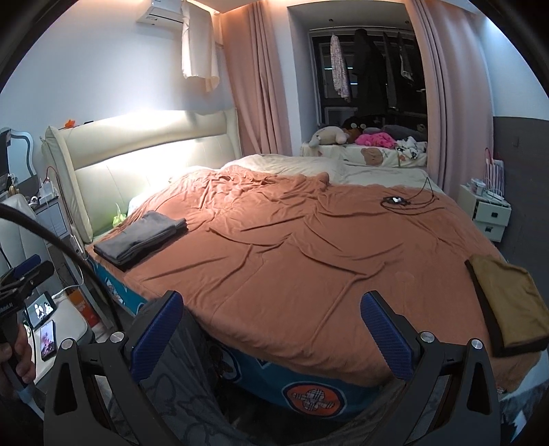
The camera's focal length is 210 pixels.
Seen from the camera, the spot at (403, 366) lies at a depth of 2.6 inches.
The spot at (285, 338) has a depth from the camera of 12.0 inches.
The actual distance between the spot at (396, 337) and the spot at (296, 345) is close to 9.9 inches.
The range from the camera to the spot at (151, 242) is 21.5 inches.
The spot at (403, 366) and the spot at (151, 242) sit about 24.7 inches from each other.
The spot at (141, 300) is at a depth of 17.2 inches.
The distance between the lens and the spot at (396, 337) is 3.0 inches.
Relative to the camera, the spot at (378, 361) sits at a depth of 9.5 inches.
